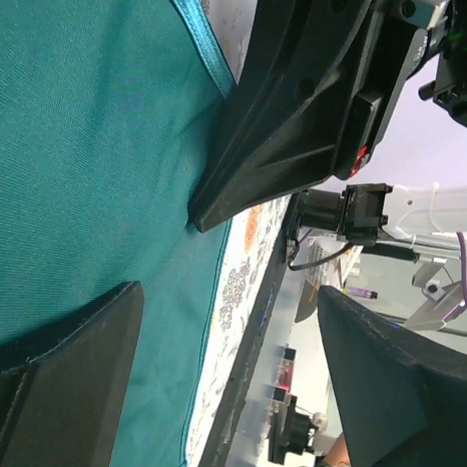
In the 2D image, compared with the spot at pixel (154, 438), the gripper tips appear higher.
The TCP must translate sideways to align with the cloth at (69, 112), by 4.2 cm left.
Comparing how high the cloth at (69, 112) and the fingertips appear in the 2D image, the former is higher.
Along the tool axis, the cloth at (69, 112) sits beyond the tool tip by 1.1 cm.
